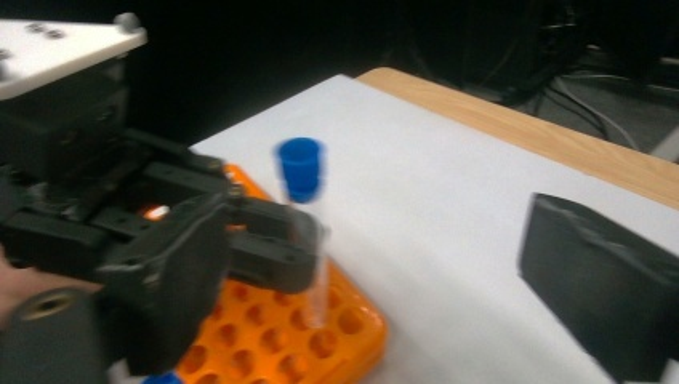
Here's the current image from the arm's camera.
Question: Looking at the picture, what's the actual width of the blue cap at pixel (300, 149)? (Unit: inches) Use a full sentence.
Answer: To fit around the blue cap at pixel (300, 149), the fingers should spread 0.5 inches.

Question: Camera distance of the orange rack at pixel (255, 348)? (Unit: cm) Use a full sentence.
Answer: The distance from the camera to the orange rack at pixel (255, 348) is 21.3 centimeters.

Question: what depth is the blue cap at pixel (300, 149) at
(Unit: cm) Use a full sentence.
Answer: The distance between the lens and the blue cap at pixel (300, 149) is 11.9 centimeters.

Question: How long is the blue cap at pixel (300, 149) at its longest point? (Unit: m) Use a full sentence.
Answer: In the real world, the longest dimension of the blue cap at pixel (300, 149) is about 0.023 meters.

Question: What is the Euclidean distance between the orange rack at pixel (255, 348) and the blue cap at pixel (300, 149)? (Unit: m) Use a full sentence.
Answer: Measured in 3D, the distance from the orange rack at pixel (255, 348) to the blue cap at pixel (300, 149) is 0.150 meters.

